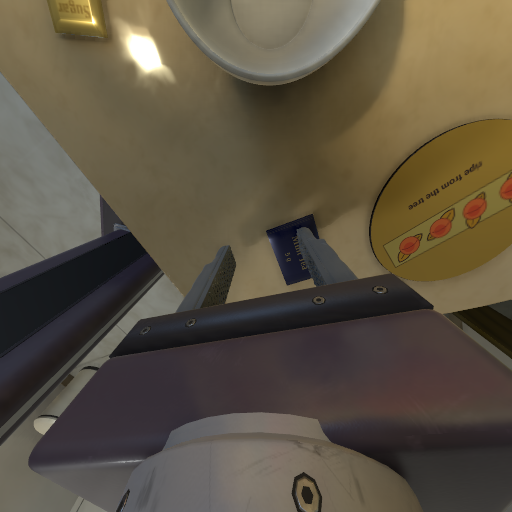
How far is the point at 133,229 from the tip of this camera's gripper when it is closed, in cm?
15.1

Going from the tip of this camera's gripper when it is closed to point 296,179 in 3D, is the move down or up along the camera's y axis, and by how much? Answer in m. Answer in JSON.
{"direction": "up", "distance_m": 0.067}

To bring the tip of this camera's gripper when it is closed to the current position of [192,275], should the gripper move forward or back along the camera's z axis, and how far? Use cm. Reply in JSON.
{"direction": "forward", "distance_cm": 4.5}

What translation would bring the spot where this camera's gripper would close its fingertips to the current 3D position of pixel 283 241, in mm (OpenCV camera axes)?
(21, -8, 16)

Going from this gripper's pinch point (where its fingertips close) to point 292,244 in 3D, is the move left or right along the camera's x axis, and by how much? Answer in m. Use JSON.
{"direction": "right", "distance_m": 0.031}

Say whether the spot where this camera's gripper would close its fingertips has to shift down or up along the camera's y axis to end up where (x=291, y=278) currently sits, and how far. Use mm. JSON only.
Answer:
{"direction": "down", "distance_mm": 35}

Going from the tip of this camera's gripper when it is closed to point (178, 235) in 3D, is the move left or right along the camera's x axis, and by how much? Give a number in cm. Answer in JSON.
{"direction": "left", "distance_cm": 9.7}

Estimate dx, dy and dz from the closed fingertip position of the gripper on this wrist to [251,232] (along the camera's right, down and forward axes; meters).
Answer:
(-0.014, -0.018, 0.018)

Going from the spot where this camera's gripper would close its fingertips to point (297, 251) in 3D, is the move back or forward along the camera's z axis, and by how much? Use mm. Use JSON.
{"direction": "forward", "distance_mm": 20}

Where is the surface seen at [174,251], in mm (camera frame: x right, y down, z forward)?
(-97, -5, 217)

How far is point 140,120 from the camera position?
16.3cm

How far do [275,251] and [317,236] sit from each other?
0.159 ft

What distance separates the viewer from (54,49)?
0.146m

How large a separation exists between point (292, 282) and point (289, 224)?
7.3cm

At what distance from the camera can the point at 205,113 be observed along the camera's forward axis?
15.9cm

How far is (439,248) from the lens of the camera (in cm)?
19.9

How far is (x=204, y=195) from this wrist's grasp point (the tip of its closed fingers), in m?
0.083

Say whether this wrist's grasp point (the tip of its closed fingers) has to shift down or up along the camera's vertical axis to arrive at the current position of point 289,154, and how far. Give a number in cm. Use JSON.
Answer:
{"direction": "up", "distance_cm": 8.6}

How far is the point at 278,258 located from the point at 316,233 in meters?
0.050

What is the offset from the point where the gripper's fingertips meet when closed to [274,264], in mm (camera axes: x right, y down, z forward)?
(13, 18, 34)
